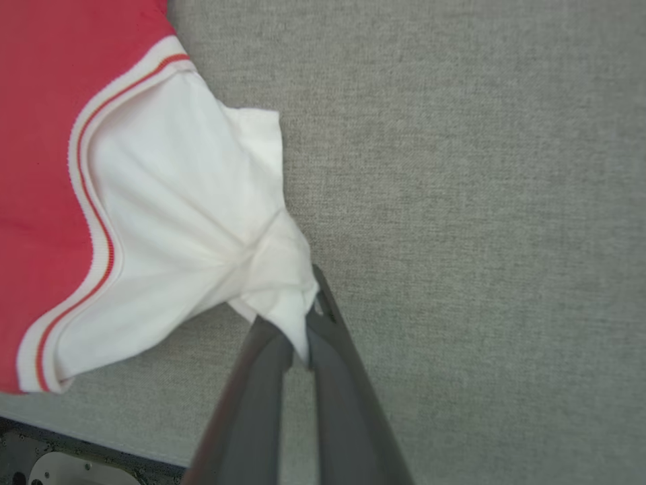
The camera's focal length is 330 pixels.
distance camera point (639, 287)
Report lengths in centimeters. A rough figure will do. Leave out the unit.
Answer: 13
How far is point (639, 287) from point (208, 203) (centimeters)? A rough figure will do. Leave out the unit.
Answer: 16
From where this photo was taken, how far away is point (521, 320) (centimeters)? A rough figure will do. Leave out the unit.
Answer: 13
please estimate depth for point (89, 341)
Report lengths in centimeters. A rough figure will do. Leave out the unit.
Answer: 13
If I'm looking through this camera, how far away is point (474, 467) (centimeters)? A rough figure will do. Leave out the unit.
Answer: 13
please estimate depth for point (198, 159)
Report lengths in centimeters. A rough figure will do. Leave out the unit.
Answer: 13
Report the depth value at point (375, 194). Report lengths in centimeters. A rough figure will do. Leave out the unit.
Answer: 13
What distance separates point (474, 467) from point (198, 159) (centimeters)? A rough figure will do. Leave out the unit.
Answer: 16
